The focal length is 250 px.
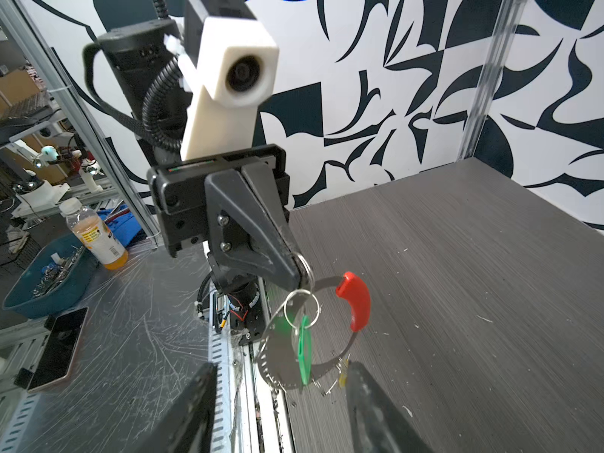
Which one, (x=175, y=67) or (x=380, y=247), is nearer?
(x=175, y=67)

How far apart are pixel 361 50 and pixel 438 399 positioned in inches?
27.05

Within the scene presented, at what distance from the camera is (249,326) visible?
0.502 metres

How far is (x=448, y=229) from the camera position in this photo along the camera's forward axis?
63.7cm

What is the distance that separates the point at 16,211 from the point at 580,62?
1.735 metres

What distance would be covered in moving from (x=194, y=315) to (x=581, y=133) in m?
0.920

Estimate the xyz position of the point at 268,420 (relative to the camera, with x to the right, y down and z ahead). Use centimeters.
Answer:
(-5.4, 28.7, 39.2)

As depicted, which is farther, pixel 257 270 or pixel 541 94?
pixel 541 94

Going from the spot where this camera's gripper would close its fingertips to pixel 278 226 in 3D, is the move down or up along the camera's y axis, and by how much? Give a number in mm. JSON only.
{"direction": "up", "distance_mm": 51}

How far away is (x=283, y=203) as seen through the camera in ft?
0.723

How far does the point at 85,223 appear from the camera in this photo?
0.580 m

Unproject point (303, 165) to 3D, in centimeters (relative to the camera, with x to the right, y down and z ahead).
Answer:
(-0.1, -17.0, 76.9)

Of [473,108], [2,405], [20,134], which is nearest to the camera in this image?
[2,405]

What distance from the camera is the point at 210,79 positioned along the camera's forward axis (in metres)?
0.120

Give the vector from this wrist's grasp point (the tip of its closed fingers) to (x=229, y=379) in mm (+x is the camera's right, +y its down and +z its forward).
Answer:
(-121, 203, 345)

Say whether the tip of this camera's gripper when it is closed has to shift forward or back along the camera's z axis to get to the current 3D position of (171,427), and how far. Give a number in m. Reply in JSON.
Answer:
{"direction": "back", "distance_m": 0.032}

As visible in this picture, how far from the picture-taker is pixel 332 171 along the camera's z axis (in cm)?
80.9

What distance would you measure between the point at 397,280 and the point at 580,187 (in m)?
0.471

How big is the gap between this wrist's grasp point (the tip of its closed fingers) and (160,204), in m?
0.119

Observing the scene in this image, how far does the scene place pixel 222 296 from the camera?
1.624ft

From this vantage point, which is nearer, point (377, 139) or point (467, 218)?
point (467, 218)

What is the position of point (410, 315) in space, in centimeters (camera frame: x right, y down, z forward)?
(20.2, 15.8, 49.4)

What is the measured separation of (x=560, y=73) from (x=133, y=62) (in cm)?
84.4

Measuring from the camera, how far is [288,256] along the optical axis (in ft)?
0.452

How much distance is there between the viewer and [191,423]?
0.064 m

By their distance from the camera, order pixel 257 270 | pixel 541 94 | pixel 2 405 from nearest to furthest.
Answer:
pixel 257 270, pixel 2 405, pixel 541 94

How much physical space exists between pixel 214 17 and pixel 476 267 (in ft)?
2.035
